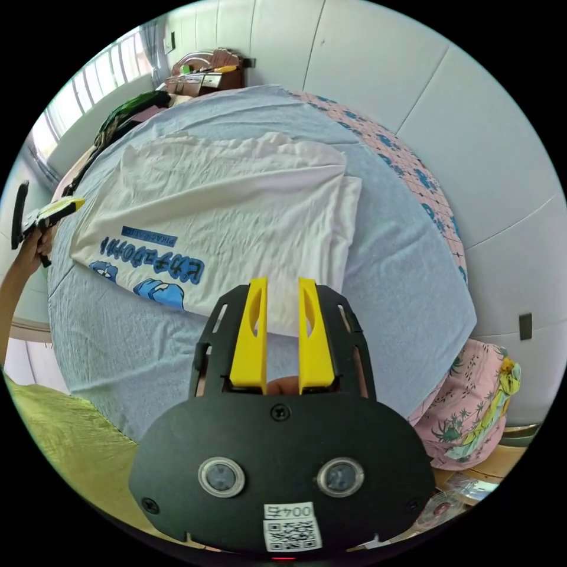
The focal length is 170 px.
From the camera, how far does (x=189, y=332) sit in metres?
0.210

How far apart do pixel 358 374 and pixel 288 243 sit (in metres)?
0.219

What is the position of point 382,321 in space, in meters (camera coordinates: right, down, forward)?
(0.164, 0.055, 0.248)

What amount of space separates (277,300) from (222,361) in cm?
16.1

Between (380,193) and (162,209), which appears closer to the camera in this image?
(162,209)

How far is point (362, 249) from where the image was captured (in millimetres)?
268

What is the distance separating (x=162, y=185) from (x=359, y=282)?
43.7 centimetres

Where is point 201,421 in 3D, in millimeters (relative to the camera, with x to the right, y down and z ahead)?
(-28, 44, 40)

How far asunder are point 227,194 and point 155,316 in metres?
0.236

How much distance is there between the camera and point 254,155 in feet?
0.932

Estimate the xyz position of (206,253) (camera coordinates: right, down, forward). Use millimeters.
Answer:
(-123, -55, 237)

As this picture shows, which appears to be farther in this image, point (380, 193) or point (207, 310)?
point (380, 193)

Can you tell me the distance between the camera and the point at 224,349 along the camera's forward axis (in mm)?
70

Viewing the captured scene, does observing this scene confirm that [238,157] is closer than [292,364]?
No

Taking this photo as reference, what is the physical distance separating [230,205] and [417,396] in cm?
50.9

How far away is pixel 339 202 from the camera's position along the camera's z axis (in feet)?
0.898

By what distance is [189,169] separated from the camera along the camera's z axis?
266mm

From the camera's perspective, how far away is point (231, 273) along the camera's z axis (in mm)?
235

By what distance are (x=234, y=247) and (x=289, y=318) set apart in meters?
0.136

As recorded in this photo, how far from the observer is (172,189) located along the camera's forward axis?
9.96 inches

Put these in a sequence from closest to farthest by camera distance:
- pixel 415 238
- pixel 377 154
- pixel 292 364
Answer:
1. pixel 292 364
2. pixel 415 238
3. pixel 377 154

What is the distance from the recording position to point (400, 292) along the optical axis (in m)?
0.263

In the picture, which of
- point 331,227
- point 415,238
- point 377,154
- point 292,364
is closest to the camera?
point 292,364
